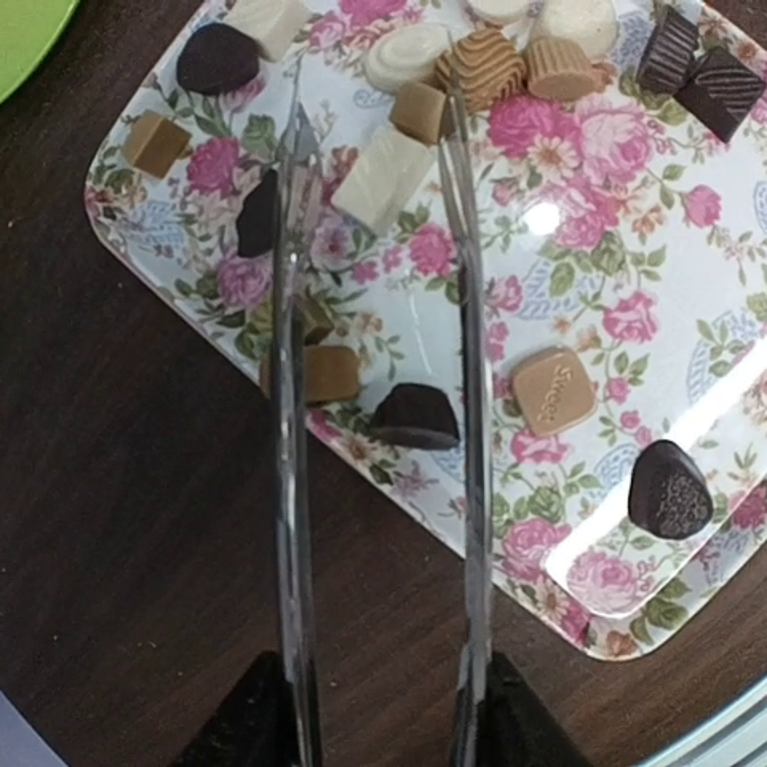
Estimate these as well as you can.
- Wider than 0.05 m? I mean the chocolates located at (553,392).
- No.
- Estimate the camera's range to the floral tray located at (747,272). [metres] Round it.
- 0.16 m.
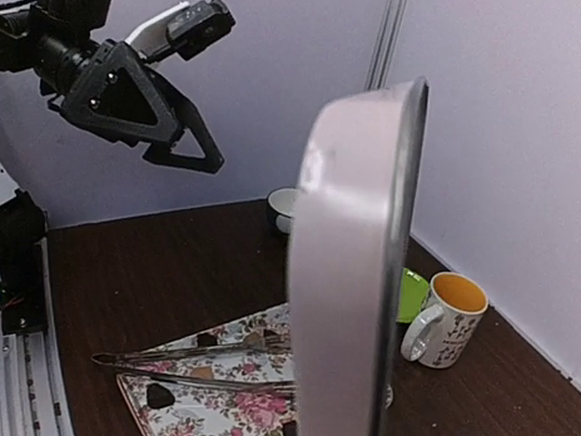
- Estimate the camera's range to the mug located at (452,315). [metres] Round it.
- 0.54 m.
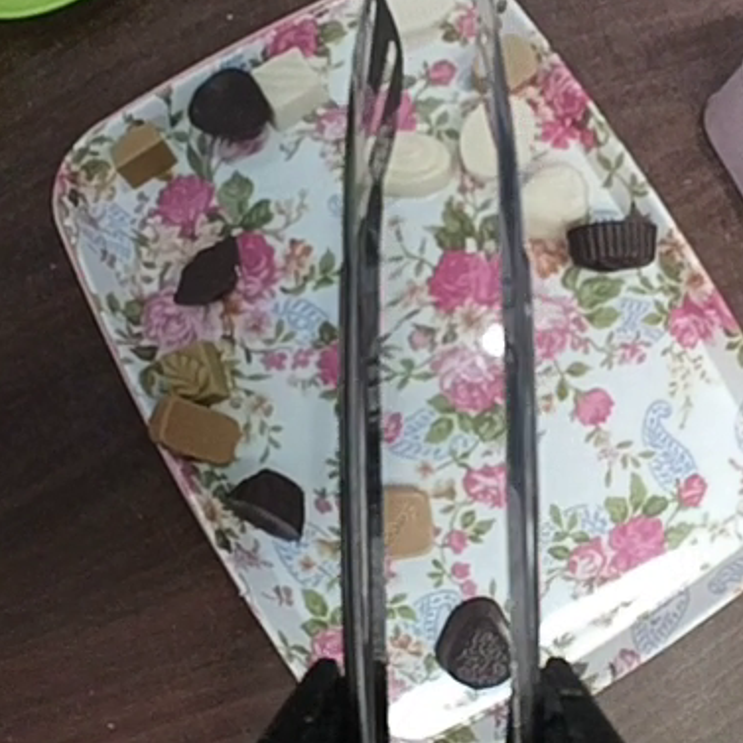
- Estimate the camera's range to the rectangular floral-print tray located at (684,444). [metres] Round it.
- 0.25 m.
